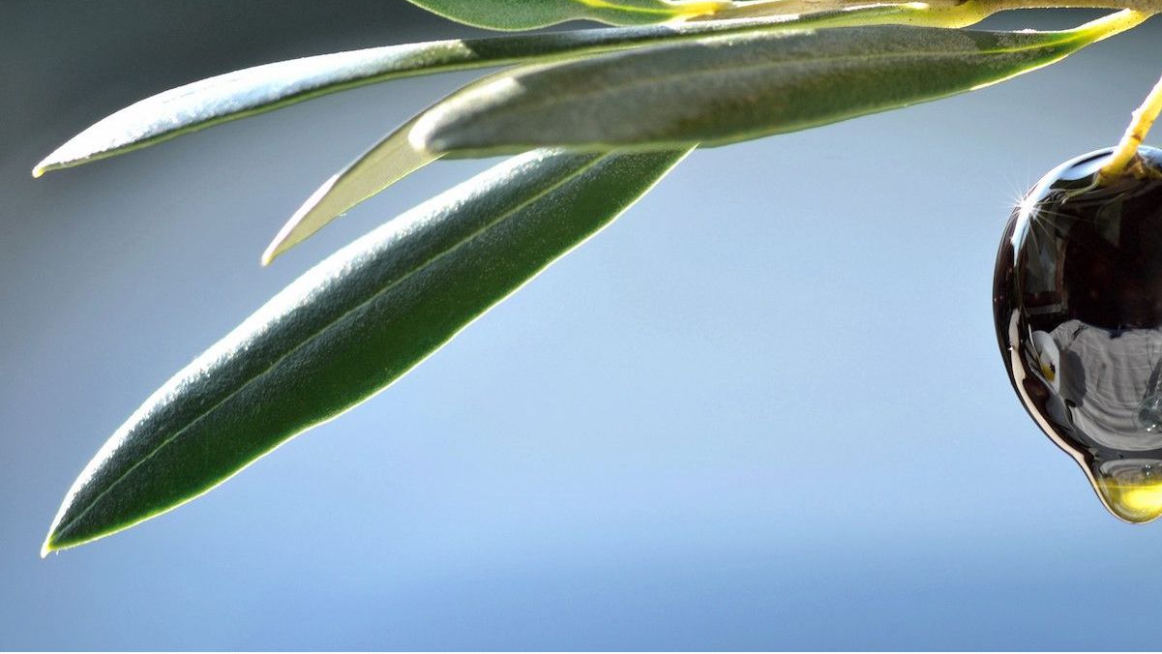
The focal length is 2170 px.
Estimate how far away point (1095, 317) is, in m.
0.14
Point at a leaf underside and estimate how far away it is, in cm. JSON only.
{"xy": [366, 73], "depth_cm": 12.4}
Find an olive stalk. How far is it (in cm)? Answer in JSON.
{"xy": [1135, 2], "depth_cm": 13.1}
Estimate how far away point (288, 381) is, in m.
0.14
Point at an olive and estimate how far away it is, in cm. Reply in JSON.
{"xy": [1132, 320], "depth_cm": 14.0}
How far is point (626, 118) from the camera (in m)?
0.11
